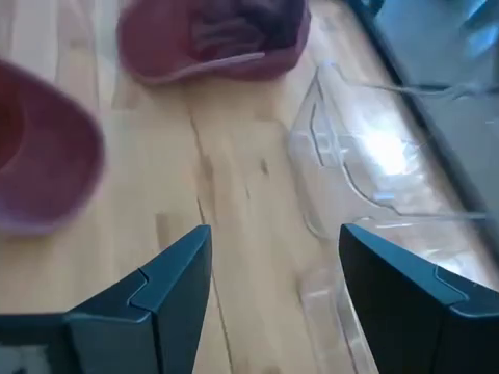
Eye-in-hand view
**To center the gripper on the hat near (10,139), go left or right?
Options: left | right**
left

**Is the gripper going to be short of the hat near (10,139) even after moving 50cm in the direction it points?
Options: Yes | No**
No

